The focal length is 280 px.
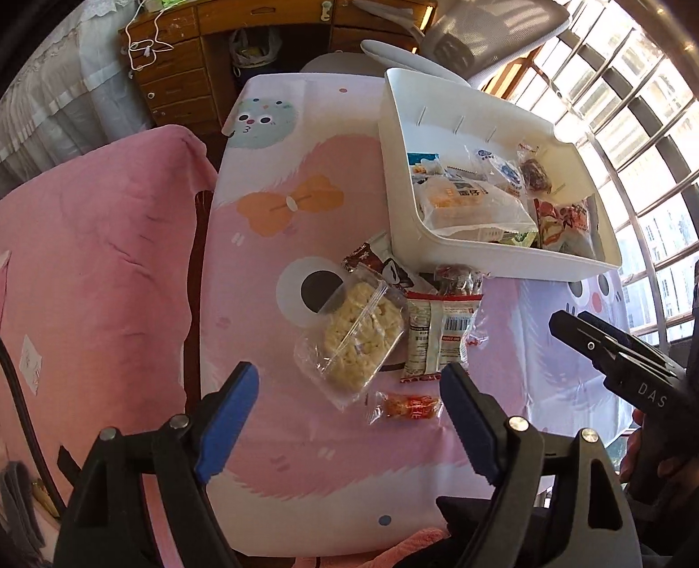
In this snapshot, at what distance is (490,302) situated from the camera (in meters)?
0.27

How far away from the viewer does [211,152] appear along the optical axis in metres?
1.06

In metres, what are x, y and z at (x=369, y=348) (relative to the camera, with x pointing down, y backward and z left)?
(0.051, -0.215, -0.016)

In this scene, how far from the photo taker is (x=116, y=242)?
35.7 centimetres

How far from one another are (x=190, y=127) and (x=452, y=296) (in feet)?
4.65

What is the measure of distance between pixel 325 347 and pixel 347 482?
13.1 cm

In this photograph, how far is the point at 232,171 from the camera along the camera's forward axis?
0.929 feet

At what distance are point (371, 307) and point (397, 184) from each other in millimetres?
112

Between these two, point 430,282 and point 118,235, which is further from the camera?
point 118,235

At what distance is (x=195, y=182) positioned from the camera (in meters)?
0.56

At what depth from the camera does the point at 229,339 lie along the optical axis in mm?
229

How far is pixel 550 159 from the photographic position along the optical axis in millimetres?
337

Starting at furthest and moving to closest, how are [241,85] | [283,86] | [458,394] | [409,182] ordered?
[241,85]
[283,86]
[409,182]
[458,394]

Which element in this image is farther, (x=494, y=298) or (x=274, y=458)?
(x=494, y=298)

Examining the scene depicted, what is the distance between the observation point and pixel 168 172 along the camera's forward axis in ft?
1.46

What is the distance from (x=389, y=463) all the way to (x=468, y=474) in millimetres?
91

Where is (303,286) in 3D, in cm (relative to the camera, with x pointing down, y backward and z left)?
(0.3, -25.3, 4.2)

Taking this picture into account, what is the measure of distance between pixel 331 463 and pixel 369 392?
0.246 ft

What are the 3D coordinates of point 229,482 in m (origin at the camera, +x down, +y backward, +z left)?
(0.181, -0.188, 0.111)

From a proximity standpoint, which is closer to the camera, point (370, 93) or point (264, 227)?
point (264, 227)

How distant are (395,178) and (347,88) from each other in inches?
9.48

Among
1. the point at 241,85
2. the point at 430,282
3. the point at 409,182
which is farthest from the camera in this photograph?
the point at 241,85

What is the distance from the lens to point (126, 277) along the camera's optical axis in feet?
1.17
